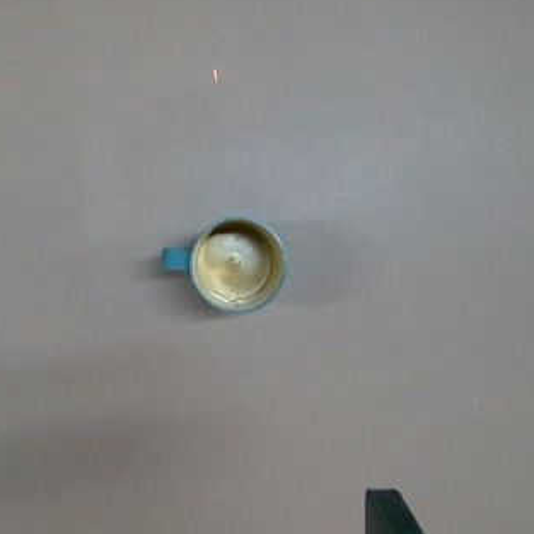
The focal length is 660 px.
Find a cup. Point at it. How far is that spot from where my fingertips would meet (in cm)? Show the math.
Where the fingertips would meet: pixel (172, 504), depth ≈ 16.4 cm
Cup: pixel (236, 265), depth ≈ 63.8 cm
Ahead = object depth - fingertip depth = 63.8 - 16.4 = 47.4 cm
Right of the fingertips ≈ 3.0 cm
Down from the fingertips ≈ -5.8 cm
Straight-line distance = √(ahead² + right² + down²) = √(47.4² + 3.0² + (-5.8)²) = 47.8 cm
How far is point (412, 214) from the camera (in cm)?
65.3
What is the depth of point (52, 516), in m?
0.651
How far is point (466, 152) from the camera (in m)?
0.653
